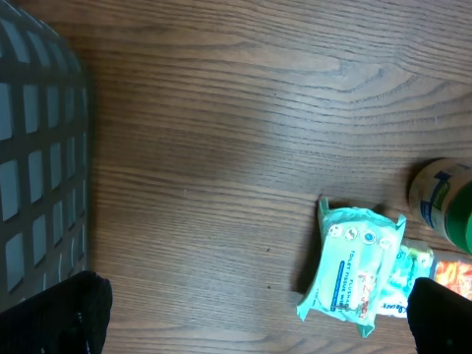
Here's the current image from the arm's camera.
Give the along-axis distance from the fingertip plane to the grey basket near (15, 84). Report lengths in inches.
3.0 inches
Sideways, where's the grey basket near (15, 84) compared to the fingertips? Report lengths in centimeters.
10.8 centimeters left
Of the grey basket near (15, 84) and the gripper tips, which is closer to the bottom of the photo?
the gripper tips
